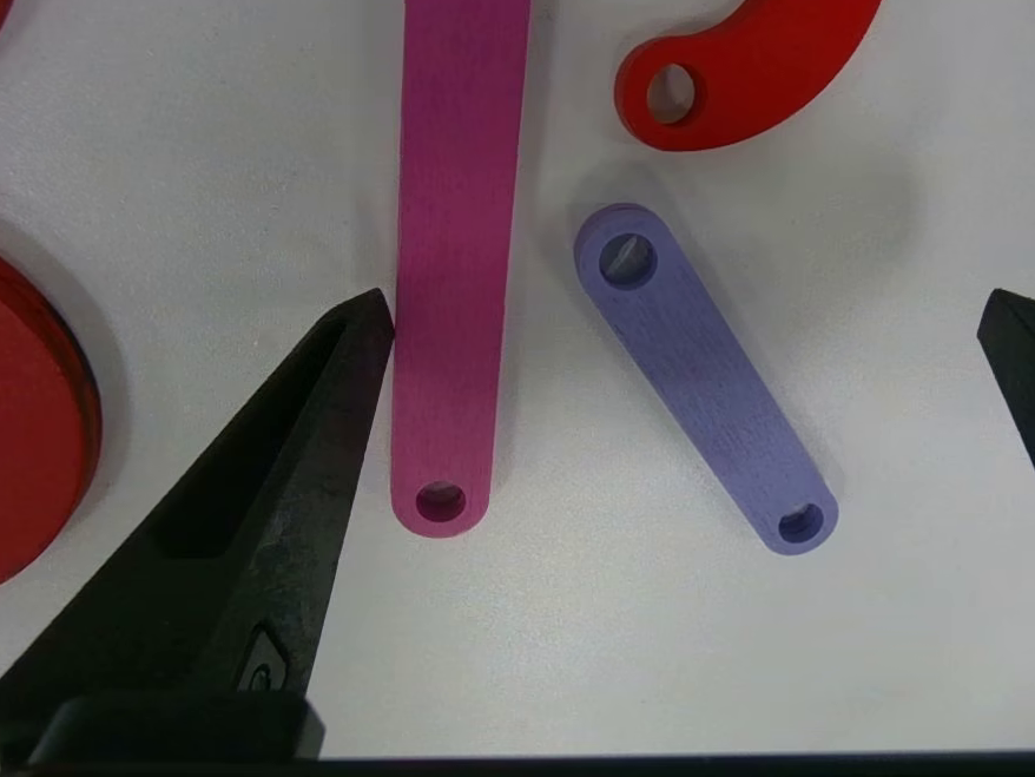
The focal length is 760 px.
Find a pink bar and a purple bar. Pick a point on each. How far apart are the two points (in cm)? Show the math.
Pink bar: pixel (452, 223), depth ≈ 12.3 cm
Purple bar: pixel (705, 376), depth ≈ 14.3 cm
Difference in the image plane ≈ 5.0 cm
Depth difference = 14.3 − 12.3 = 2.0 cm
Total distance = √(difference in the image plane² + depth difference²) = √(5.0² + 2.0²) = 5.4 cm
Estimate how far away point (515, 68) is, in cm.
11.6
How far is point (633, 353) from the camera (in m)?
0.14
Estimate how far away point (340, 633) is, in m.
0.16
